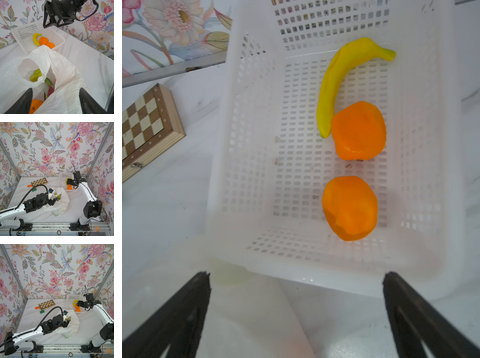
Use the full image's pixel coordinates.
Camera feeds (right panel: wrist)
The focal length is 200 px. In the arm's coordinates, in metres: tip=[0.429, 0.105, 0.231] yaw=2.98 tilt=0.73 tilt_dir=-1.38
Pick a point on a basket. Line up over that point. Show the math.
Basket: pixel (250, 155)
Going straight down, the gripper lands at: (331, 240)
Gap right in the image ≈ -0.114 m
Gap up in the image ≈ 0.113 m
Image right, in the arm's axes = (cos(yaw), sin(yaw)) = (cos(2.98), sin(2.98)) = (-0.987, 0.161)
Image up, in the arm's axes = (-sin(yaw), cos(yaw)) = (-0.161, -0.987)
Move = gap right * image right + gap up * image up = -0.114 * (-0.987, 0.161) + 0.113 * (-0.161, -0.987) = (0.094, -0.130) m
Target = tip + move = (0.429, 0.105) + (0.094, -0.130) = (0.523, -0.025) m
Distance to move = sqrt(0.094^2 + (-0.130)^2) = 0.160 m
Lined up before the move (within 0.02 m)? 0.160 >= 0.02, so no
